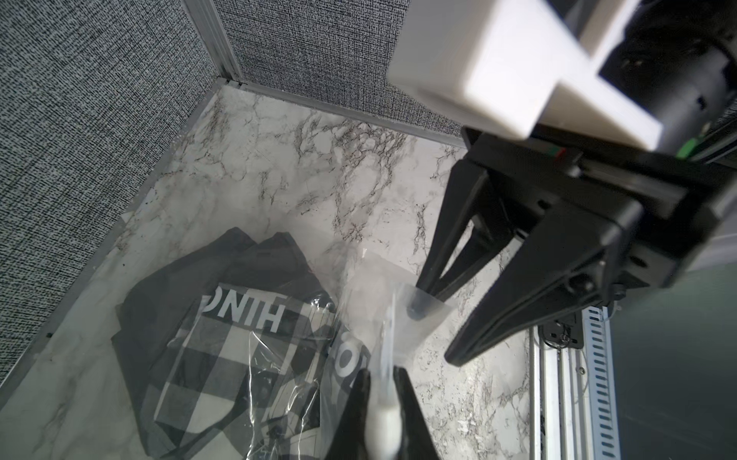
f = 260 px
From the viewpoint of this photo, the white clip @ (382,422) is 6.7 cm away.
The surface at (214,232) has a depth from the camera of 42.9 cm.
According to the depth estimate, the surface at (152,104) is 49.4 cm from the camera.
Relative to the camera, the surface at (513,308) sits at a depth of 10.6 cm.
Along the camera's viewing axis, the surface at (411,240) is 46.1 cm out.
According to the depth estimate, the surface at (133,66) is 45.9 cm from the camera.
